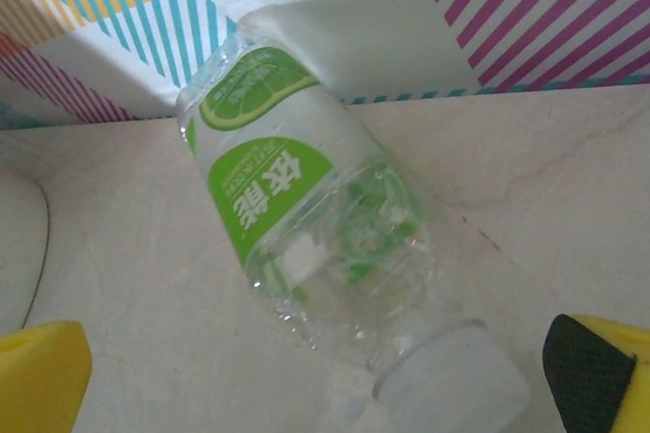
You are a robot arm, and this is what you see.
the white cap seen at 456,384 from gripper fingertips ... 3 cm
